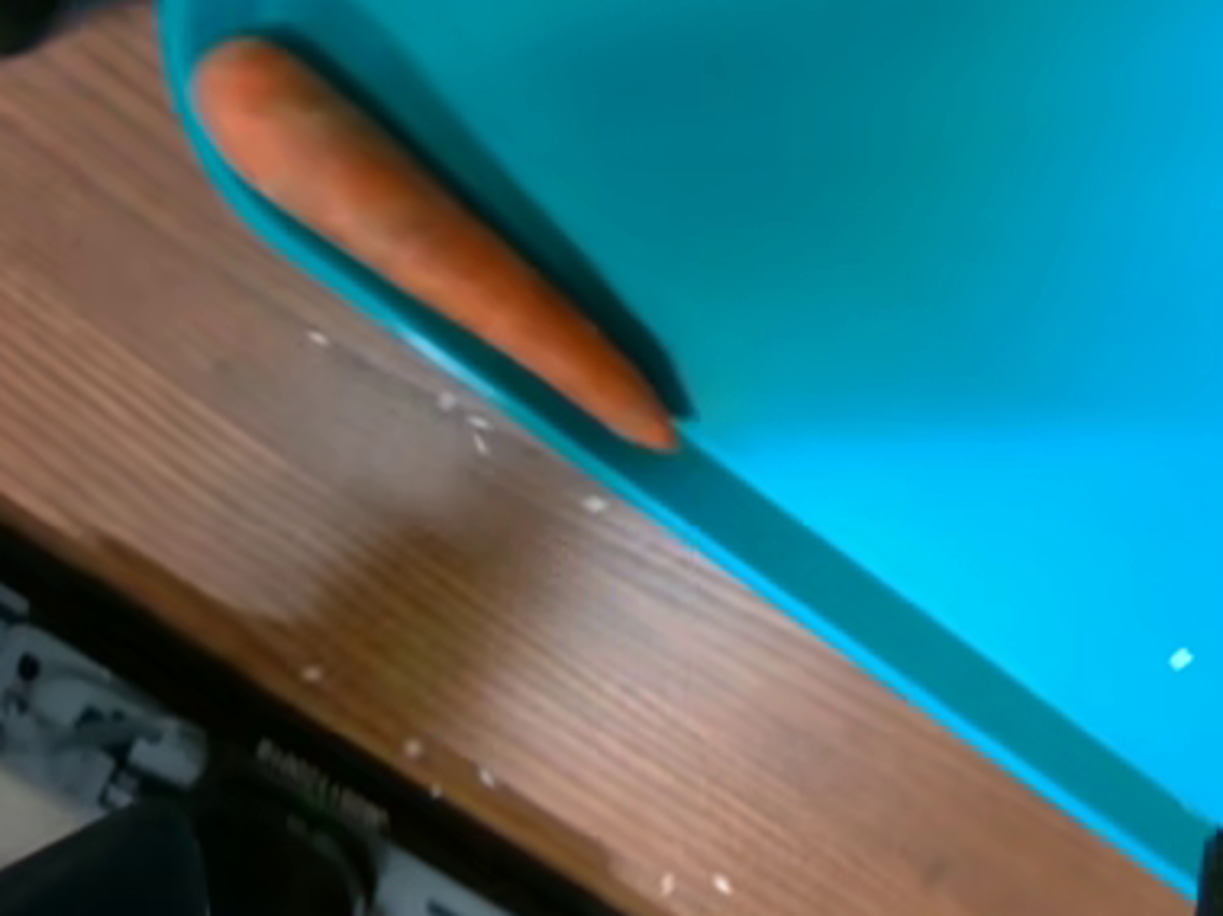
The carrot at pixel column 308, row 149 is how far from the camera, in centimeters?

21.4 cm

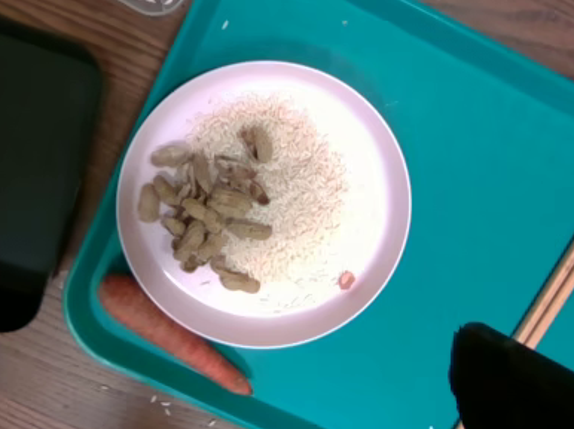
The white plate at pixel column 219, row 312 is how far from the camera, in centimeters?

33.1 cm

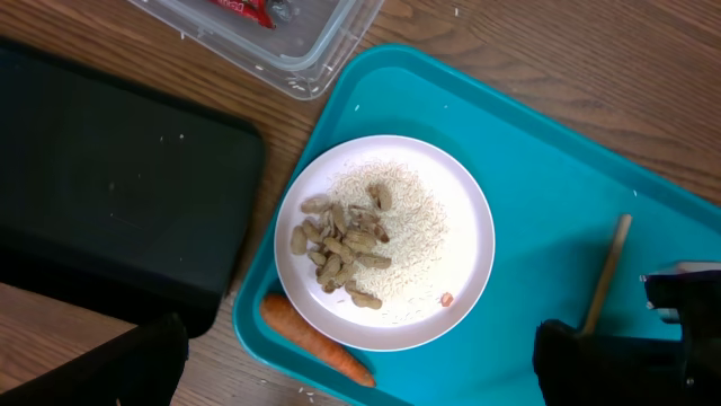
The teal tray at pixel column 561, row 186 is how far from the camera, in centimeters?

32.4 cm

